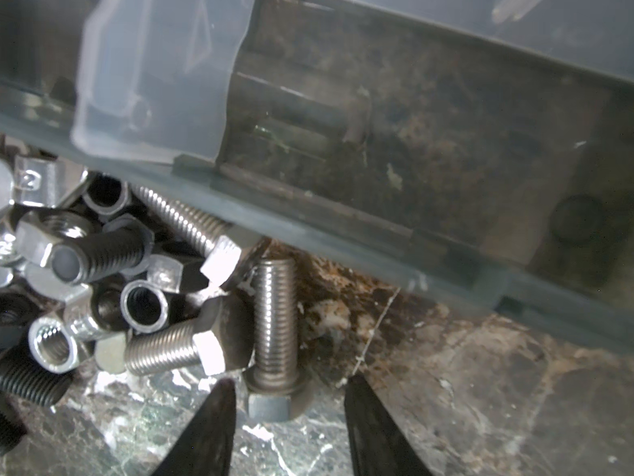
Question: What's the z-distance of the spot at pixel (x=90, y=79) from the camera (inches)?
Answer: 1.6

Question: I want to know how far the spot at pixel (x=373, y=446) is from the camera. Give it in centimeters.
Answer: 6.9

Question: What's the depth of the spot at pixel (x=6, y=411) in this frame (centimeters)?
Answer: 12.7

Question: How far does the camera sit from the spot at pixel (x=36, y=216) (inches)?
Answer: 3.5

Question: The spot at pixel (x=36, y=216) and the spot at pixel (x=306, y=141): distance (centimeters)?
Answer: 9.9

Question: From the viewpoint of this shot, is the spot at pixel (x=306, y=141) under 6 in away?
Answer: Yep

